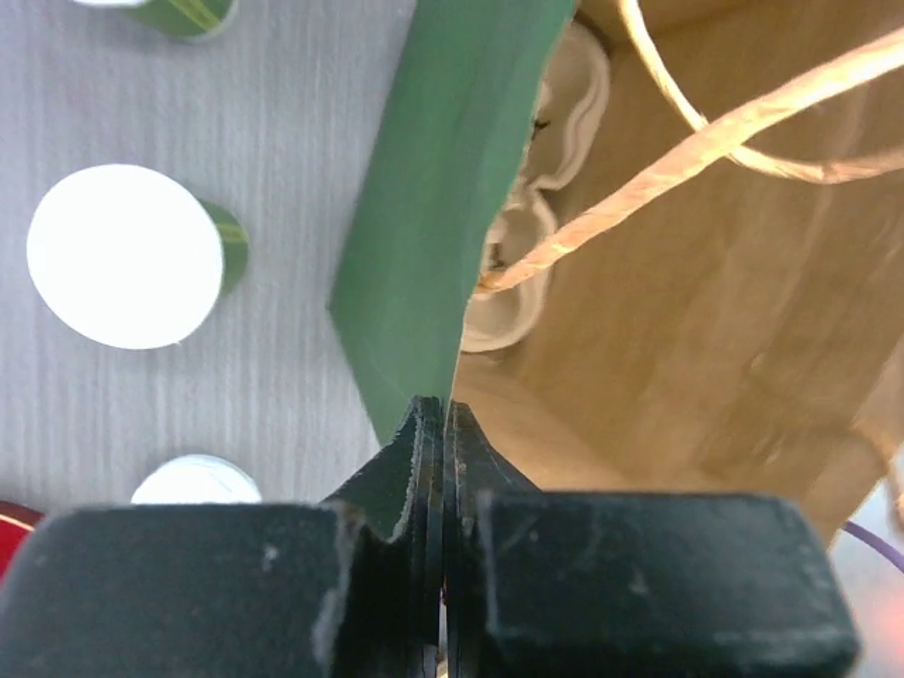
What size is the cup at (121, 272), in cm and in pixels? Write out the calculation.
True size ≈ 8.8 cm
Edge pixels: (86, 335), (173, 181)
Size in pixels = sqrt((173 - 86)^2 + (335 - 181)^2) = 177 px
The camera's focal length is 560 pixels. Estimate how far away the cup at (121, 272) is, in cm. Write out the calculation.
Distance = focal length * true size / size in pixels = 560 * 8.8 / 177 = 27.8 cm
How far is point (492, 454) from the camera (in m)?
0.102
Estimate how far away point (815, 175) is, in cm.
18.0
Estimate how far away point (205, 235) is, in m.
0.272
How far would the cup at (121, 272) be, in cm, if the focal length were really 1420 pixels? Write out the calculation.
Distance = focal length * true size / size in pixels = 1420 * 8.8 / 177 = 70.6 cm
